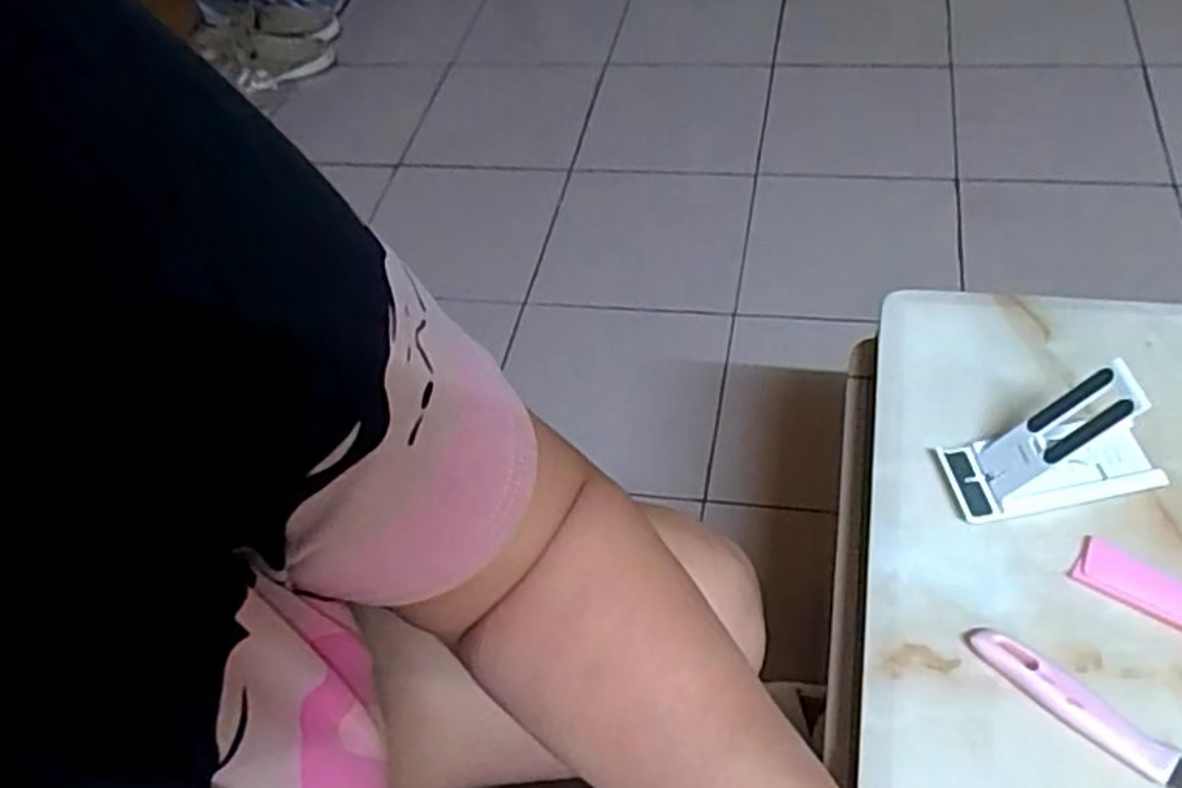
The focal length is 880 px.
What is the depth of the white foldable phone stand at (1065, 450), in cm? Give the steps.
Endpoints: (952, 495), (1151, 403)
Physical size ≈ 12.1 cm
Size in the image = sqrt((1151 - 952)^2 + (495 - 403)^2) = 219 px
Distance from the camera = focal length * physical size / size in the image = 880 * 12.1 / 219 = 48.6 cm
